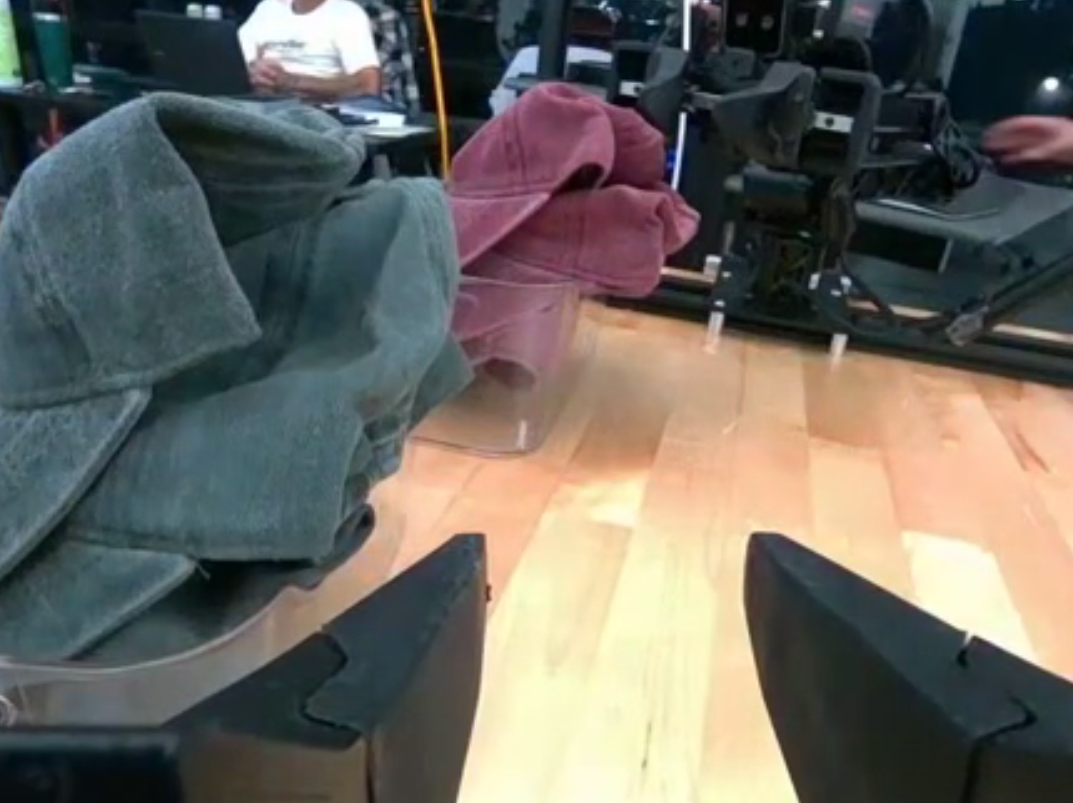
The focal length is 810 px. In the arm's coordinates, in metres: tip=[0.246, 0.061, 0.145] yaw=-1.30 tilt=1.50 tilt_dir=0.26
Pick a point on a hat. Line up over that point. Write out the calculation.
Hat: pixel (111, 298)
Spot straight below the gripper: below the image
Offset right in the image ≈ -0.112 m
Offset up in the image ≈ 0.088 m
Image right, in the arm's axes = (cos(yaw), sin(yaw)) = (cos(-1.30), sin(-1.30)) = (0.267, -0.964)
Image up, in the arm's axes = (-sin(yaw), cos(yaw)) = (0.964, 0.267)
Move = offset right × image right + offset up × image up = -0.112 × (0.267, -0.964) + 0.088 × (0.964, 0.267) = (0.055, 0.131) m
Target = tip + move = (0.246, 0.061) + (0.055, 0.131) = (0.301, 0.192) m
Length of the move = √(0.055² + 0.131²) = 0.142 m
Lined up already (within 0.02 m)? 0.142 ≥ 0.02, so no
